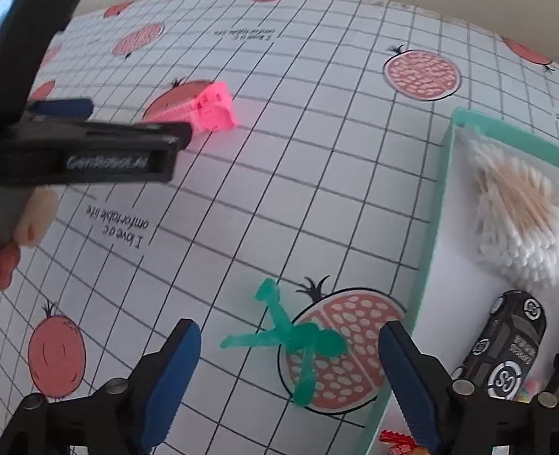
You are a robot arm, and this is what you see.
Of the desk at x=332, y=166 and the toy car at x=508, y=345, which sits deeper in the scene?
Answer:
the desk
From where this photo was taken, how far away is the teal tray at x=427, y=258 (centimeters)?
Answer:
14.0 cm
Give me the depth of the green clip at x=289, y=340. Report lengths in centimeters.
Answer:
14.7 cm
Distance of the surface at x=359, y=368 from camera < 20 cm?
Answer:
yes
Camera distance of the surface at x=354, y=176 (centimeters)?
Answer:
17.9 cm
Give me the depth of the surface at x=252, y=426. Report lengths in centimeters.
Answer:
13.2 cm
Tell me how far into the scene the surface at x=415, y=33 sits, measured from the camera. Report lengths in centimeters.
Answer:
23.1 cm
